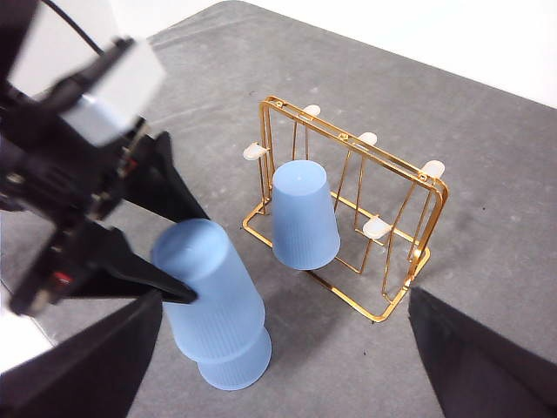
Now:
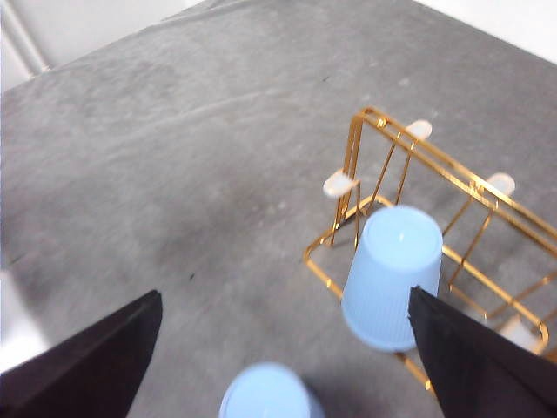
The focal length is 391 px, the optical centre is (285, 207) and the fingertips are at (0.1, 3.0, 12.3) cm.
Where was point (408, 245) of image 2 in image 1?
[303, 181]
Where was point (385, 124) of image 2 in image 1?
[283, 105]
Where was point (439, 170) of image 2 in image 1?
[321, 130]
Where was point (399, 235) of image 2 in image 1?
[297, 177]
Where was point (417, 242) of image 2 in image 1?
[308, 177]
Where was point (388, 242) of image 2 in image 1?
[290, 181]
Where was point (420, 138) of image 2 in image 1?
[312, 115]
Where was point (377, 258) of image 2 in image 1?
[282, 191]
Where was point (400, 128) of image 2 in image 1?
[297, 109]
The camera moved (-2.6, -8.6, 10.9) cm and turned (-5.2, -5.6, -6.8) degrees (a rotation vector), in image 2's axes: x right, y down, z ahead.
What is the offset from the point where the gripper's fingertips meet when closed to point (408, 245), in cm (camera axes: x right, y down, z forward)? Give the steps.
Match in image 1: (303, 181)
Lens distortion: small
Without the rotation = (303, 181) rotated by (5.2, 5.6, 6.8) degrees = (347, 149)
Parallax in y = 149 - 245 = -96 px
Pixels from centre = 149 - 207 = -58 px
Depth = (focal length * move down - pixels from centre * move ahead) / parallax = (391 * (-8.6) - (-58) * 10.9) / (-96) = (-3362.6 - (-632.2)) / (-96) = -2730.4 / (-96) = 28.4 cm
Right of the camera = (x - centre x) * depth / focal length = (408 - 285) * 28.4 / 391 = 8.9 cm
Down from the camera = (y - centre y) * depth / focal length = (245 - 207) * 28.4 / 391 = 2.8 cm
From the fingertips = (right, down, depth) - fingertips = (8.9, 2.8, 28.4) - (0.1, 3.0, 12.3) = (8.8, -0.2, 16.1) cm
Between the fingers? no
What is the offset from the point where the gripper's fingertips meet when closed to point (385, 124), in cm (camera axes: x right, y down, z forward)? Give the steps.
Match in image 1: (283, 105)
Lens distortion: small
Without the rotation = (283, 105) rotated by (5.2, 5.6, 6.8) degrees = (336, 68)
Parallax in y = 68 - 124 = -56 px
Pixels from centre = 68 - 207 = -139 px
Depth = (focal length * move down - pixels from centre * move ahead) / parallax = (391 * (-8.6) - (-139) * 10.9) / (-56) = (-3362.6 - (-1515.1)) / (-56) = -1847.5 / (-56) = 33.0 cm
Right of the camera = (x - centre x) * depth / focal length = (385 - 285) * 33.0 / 391 = 8.4 cm
Down from the camera = (y - centre y) * depth / focal length = (124 - 207) * 33.0 / 391 = -7.0 cm
From the fingertips = (right, down, depth) - fingertips = (8.4, -7.0, 33.0) - (0.1, 3.0, 12.3) = (8.3, -10.0, 20.7) cm
Between the fingers? no
